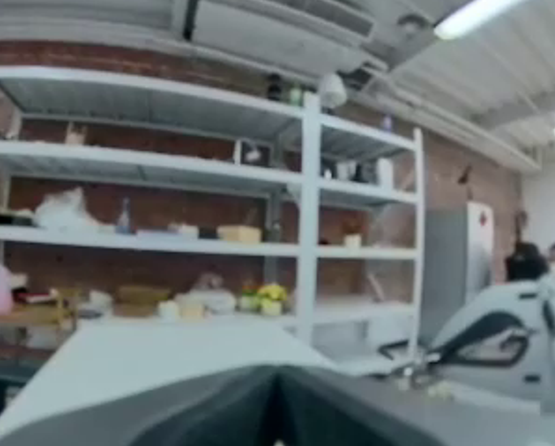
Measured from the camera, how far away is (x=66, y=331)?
43.84 inches

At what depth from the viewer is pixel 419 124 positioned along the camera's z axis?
315.0 cm

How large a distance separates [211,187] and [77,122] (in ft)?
3.734

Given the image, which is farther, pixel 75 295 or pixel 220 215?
pixel 220 215

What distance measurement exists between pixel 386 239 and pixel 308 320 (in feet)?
5.147

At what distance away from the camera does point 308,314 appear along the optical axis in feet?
5.364

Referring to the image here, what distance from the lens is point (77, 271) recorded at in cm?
170.2

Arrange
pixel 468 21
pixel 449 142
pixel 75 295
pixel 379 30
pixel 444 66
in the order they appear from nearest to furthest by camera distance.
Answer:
pixel 75 295 < pixel 468 21 < pixel 379 30 < pixel 444 66 < pixel 449 142

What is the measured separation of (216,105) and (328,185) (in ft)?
2.862

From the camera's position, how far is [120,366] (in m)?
0.516

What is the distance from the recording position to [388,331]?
2662 millimetres

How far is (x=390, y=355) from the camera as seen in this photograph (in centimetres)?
205.5

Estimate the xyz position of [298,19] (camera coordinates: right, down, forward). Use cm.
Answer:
(16.3, -151.9, 183.2)

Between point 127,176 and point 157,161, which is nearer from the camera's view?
point 157,161

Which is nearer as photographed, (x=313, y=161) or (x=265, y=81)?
(x=313, y=161)

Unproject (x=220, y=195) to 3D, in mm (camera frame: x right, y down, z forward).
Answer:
(-445, -220, 2167)

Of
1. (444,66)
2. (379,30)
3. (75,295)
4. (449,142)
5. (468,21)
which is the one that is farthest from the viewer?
(449,142)

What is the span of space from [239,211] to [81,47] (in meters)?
1.925

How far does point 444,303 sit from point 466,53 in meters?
2.578

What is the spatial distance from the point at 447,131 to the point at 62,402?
4.218m

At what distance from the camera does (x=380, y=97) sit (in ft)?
8.553

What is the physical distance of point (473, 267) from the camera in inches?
99.86

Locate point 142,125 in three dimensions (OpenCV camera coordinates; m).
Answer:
(-1.012, -0.731, 1.929)
